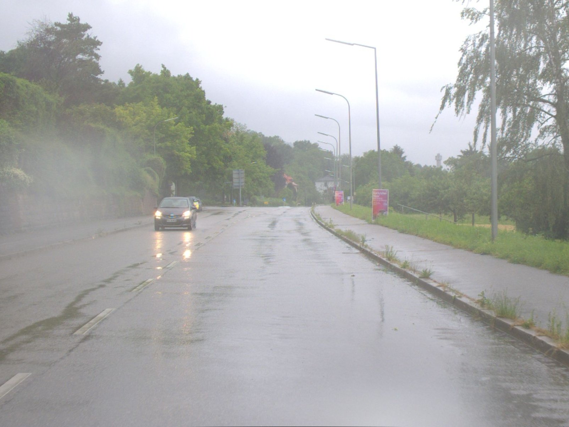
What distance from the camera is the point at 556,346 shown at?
11.7 metres

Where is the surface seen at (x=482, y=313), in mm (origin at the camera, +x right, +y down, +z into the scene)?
(2476, 1238, 15208)

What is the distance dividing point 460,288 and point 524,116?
108 ft

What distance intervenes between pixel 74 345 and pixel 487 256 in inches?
578

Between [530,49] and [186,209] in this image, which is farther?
[186,209]

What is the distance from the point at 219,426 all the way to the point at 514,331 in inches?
238

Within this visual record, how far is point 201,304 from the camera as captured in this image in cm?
1693

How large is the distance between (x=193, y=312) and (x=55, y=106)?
4423 cm

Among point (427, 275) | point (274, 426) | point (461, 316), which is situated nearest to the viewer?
point (274, 426)

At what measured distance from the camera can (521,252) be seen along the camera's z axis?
981 inches

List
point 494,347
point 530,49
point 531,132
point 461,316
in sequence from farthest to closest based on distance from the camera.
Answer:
point 531,132 > point 530,49 > point 461,316 > point 494,347

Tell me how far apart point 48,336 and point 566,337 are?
17.6 feet

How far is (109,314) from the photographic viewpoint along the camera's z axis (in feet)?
51.1

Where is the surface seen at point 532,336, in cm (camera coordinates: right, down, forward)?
(261, 128, 1284)

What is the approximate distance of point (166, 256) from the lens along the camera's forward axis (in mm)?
28361

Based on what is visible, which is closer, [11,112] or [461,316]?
[461,316]

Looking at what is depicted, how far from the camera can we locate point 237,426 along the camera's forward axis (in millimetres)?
8030

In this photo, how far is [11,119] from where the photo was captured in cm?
4828

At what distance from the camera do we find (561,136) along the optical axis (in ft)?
165

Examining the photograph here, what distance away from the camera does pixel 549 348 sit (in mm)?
11764

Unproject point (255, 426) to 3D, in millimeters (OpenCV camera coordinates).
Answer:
(-189, 1398, 8078)

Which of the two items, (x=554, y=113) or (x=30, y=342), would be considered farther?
(x=554, y=113)

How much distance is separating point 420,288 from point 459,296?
258cm
